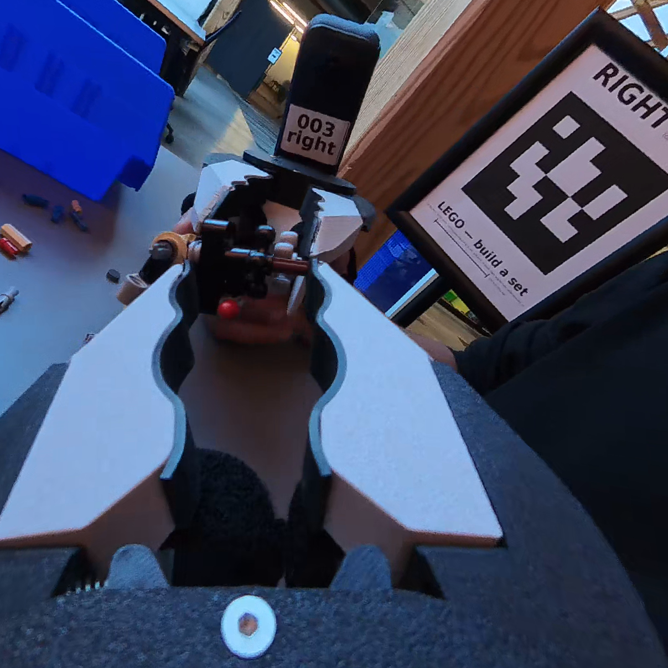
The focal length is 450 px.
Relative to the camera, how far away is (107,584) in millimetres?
61

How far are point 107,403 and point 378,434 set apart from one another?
0.165 feet

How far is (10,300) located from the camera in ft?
0.591

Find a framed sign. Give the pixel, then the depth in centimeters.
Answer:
(575,176), 57.6 centimeters

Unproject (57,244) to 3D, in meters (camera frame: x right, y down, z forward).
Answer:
(-0.166, -0.052, 0.237)

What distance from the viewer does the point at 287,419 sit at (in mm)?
292

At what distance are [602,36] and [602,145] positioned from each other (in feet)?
0.383

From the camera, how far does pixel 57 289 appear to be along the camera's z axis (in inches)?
8.40

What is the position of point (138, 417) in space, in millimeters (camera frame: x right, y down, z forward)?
(-36, 15, 76)

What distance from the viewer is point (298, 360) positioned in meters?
0.366

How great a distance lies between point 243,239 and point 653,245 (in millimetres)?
556

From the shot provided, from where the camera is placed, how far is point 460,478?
0.076m

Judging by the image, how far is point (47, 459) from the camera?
0.217 feet

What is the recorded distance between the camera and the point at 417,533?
0.067 m

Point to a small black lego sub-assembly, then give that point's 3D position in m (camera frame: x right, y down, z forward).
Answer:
[236,251], at (-0.032, -0.026, 0.136)
